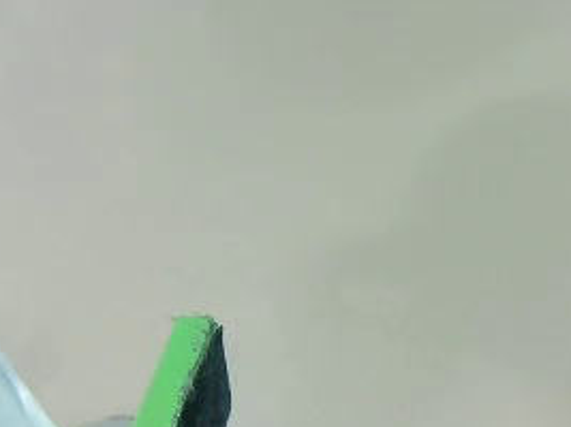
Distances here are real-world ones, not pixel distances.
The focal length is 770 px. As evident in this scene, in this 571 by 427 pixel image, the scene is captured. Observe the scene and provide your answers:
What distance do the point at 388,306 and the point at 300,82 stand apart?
11.4cm

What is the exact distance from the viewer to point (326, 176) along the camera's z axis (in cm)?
33.6

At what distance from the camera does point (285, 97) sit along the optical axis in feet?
1.061

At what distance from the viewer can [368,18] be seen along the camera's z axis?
30.9cm

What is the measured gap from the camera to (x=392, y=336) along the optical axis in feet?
1.204

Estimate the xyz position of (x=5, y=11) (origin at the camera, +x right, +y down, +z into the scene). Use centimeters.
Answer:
(-12.5, -8.4, 31.5)

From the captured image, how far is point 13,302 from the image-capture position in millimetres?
370

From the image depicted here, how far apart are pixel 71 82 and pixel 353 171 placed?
0.426 ft

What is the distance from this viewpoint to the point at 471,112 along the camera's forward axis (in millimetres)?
321

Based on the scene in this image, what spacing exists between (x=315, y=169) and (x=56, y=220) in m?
0.123

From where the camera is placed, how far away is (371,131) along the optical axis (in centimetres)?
32.7

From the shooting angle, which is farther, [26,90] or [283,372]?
[283,372]

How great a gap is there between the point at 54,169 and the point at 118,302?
0.070 m

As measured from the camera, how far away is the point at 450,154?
0.330 m

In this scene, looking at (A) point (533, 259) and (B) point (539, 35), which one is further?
(A) point (533, 259)

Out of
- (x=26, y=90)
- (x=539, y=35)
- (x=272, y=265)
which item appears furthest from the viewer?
(x=272, y=265)

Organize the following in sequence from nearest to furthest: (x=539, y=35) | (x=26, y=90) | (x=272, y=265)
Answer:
(x=539, y=35)
(x=26, y=90)
(x=272, y=265)

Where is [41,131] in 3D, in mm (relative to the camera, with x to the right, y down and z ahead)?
(-110, -35, 335)

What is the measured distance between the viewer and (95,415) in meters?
0.394

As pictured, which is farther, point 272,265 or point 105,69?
point 272,265

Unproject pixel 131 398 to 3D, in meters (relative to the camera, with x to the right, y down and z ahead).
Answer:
(-0.081, 0.095, 0.388)

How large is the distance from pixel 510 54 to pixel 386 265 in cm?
11.1
